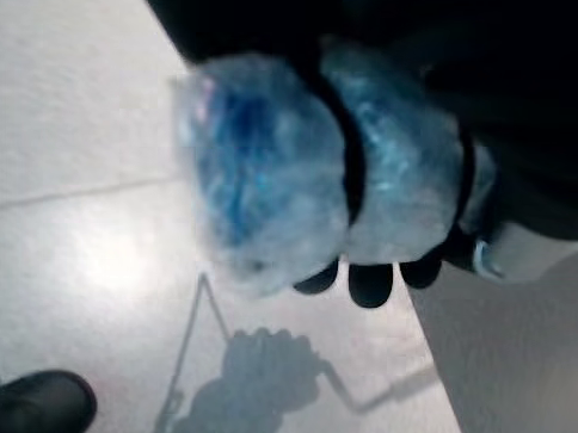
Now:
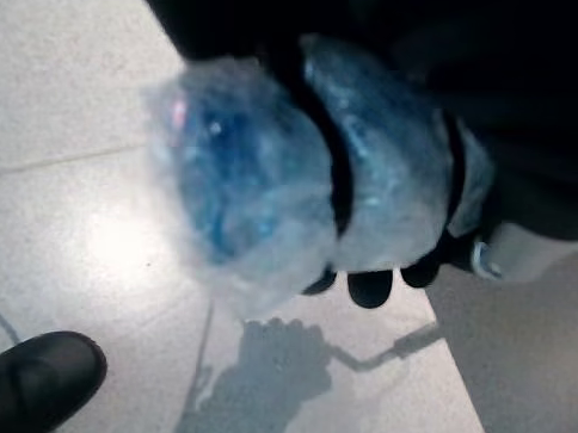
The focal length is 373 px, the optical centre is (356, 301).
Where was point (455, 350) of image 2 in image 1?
[451, 390]
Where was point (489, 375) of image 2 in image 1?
[484, 420]
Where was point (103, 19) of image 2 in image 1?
[119, 60]
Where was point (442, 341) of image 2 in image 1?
[439, 384]
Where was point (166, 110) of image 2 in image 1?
moved
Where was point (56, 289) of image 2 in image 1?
[52, 324]
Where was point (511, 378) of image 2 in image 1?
[506, 424]
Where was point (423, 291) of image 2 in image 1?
[420, 334]
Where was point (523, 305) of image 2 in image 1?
[518, 350]
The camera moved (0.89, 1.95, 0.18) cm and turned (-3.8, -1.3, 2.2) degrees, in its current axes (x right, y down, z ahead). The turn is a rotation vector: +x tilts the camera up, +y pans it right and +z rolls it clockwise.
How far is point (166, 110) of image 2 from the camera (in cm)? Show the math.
Match in image 1: it moved, so can't triangulate
Estimated depth ≈ 6.7 cm
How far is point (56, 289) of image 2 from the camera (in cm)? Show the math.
Match in image 1: (52, 324)
Lens distortion: small
With the camera's turn undone = (52, 324) rotated by (3.8, 1.3, -2.2) degrees = (67, 310)
Shift in y = 310 - 289 = 21 px
Pixels from centre = 310 - 301 = 9 px
Depth = (focal length · move down - pixels from centre · move ahead) / shift = (373 · 1.95 - 9 · 0.18) / 21 = (727.35 - 1.62) / 21 = 725.73 / 21 = 34.6 cm
